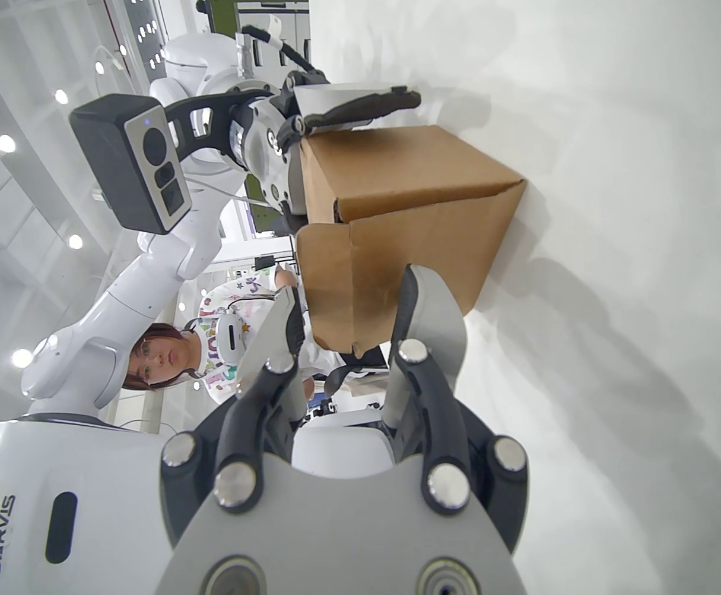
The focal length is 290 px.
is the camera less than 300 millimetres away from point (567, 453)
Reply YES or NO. YES
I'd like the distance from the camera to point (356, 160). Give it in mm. approximately 123 millimetres
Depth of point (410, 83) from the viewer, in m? approximately 0.179 metres
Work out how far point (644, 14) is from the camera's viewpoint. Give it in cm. approximately 5.9 centimetres
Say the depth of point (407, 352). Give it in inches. approximately 3.3 inches
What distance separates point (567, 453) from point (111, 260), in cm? approximately 572.1 centimetres
